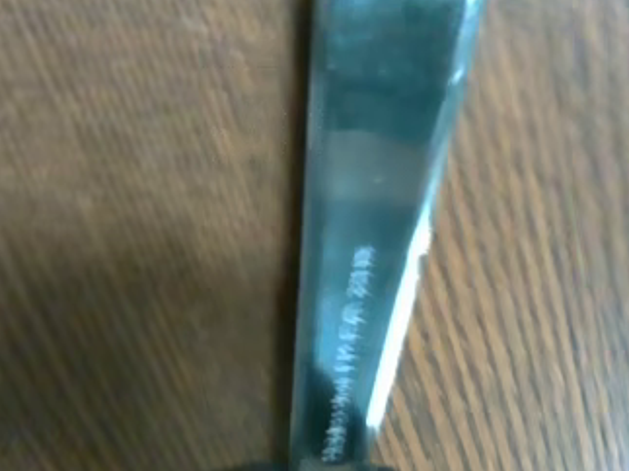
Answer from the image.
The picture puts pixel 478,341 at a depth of nine centimetres.
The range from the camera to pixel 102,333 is nine centimetres.
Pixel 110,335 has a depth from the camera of nine centimetres.
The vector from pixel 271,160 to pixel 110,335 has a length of three centimetres.
